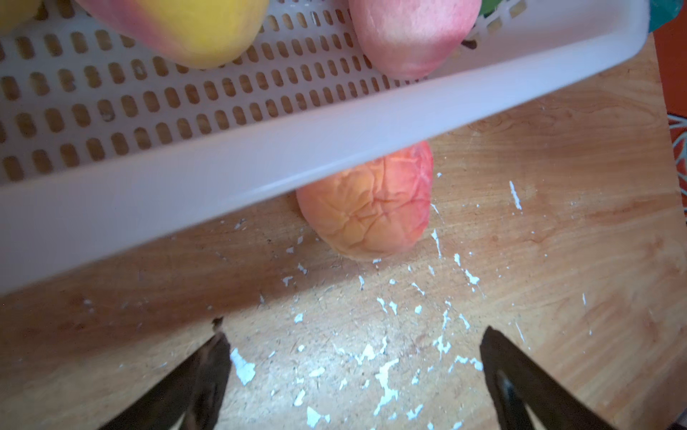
I need to center on the basket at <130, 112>. Shift left or right? Answer in a sentence. Horizontally, the basket is offset from the gripper to the left.
Alignment to the red-orange peach at <366, 208>, two components please: lateral and vertical. Answer in m. Answer in a sentence. Relative to where the gripper currently aims, the red-orange peach at <366, 208> lies 0.008 m to the right and 0.042 m up.
How far up or down in the gripper frame must the TCP shift to be aligned with the basket in m? Answer in a sentence. The gripper's vertical error to the basket, expressed in its own frame, is 0.074 m up.
